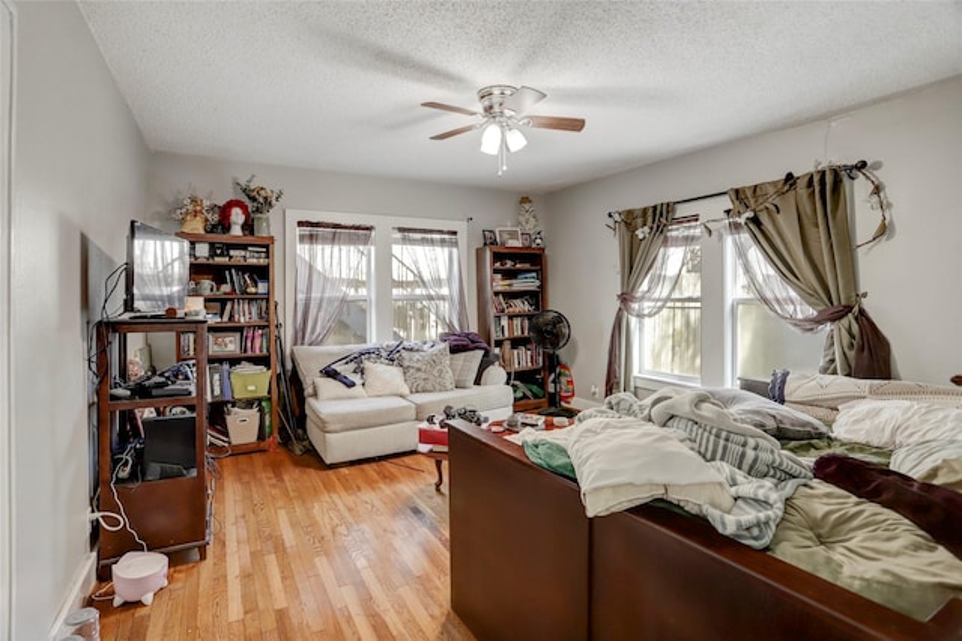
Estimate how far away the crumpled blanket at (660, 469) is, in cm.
110.4
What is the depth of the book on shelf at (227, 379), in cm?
383.0
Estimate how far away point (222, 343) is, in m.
3.96
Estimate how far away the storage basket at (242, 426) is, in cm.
388.3
